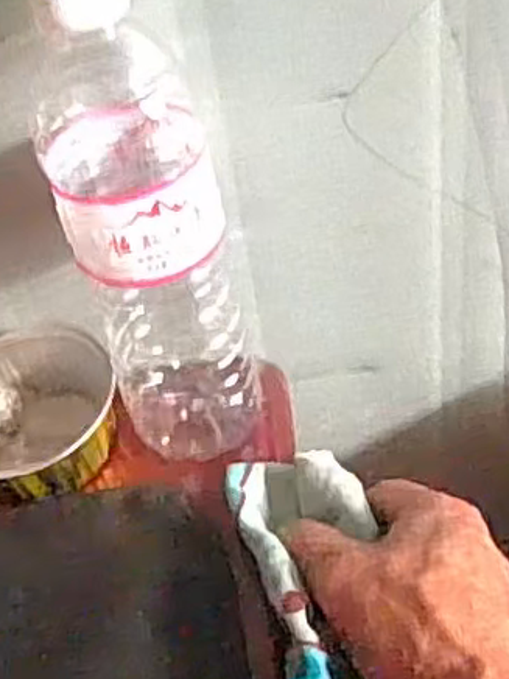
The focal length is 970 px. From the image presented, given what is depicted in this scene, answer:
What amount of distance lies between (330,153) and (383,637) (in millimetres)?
188

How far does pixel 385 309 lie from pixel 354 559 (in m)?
0.154

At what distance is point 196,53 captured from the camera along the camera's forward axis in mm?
361

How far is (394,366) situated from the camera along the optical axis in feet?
1.634

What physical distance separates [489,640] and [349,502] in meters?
0.090

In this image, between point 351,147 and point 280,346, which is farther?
point 280,346

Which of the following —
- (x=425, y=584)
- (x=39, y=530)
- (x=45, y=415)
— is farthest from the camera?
(x=45, y=415)

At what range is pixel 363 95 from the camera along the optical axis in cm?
37.9

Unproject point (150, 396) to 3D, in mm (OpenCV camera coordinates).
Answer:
(-49, 26, 464)

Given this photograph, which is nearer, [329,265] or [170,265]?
[170,265]

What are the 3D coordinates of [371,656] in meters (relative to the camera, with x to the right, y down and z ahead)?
(0.039, 0.104, 0.334)

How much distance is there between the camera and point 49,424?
47.4 cm

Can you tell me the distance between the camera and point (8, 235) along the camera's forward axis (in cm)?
42.6

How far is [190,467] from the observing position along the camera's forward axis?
1.500 ft

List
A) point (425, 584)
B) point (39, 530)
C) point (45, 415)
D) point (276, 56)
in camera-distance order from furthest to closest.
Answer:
point (45, 415) > point (39, 530) > point (276, 56) > point (425, 584)

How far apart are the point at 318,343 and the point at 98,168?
0.515ft

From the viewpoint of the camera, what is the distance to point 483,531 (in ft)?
1.202

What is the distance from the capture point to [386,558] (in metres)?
0.345

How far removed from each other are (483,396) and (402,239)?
4.88 inches

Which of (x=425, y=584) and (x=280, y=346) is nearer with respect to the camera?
(x=425, y=584)

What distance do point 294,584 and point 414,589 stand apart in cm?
4.6

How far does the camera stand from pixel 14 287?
0.446 meters

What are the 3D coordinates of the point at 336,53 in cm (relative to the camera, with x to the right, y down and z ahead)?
(3.2, -11.0, 36.5)
